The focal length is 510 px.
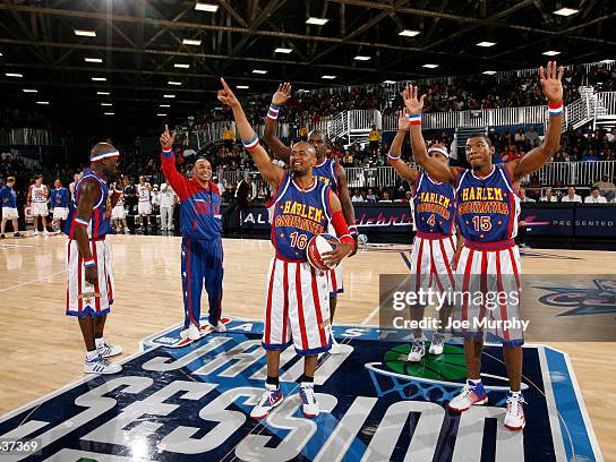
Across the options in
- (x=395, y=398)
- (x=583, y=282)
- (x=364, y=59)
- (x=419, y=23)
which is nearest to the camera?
(x=395, y=398)

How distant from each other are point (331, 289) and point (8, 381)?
2.91 meters

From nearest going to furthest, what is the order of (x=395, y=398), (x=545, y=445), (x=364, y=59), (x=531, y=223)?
(x=545, y=445) → (x=395, y=398) → (x=531, y=223) → (x=364, y=59)

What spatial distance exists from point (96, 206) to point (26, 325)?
2.62 m

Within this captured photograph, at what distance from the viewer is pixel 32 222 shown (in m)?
22.2

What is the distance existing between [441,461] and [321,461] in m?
0.70

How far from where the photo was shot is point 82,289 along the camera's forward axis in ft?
14.9

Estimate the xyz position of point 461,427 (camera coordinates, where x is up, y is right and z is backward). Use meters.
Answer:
(-1.31, 1.02, -3.41)

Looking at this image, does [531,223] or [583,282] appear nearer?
[583,282]

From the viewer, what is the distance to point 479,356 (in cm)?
376

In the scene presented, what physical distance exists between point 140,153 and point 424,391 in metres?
36.0

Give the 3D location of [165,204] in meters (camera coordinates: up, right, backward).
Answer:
(0.92, -4.93, -17.93)

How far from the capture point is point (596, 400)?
3839mm

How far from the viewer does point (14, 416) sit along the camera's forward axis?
369 centimetres

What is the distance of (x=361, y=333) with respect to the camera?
557 centimetres

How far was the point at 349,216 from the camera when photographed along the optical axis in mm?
4865

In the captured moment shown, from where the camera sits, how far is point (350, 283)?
830 centimetres

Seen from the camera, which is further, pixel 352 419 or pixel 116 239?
pixel 116 239

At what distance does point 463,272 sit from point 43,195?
16044 mm

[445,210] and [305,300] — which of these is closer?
[305,300]

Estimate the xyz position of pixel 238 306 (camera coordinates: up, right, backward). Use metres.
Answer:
(-1.01, -0.93, -6.93)

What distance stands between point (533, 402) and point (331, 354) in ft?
5.99

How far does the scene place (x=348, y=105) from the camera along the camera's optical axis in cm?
2708
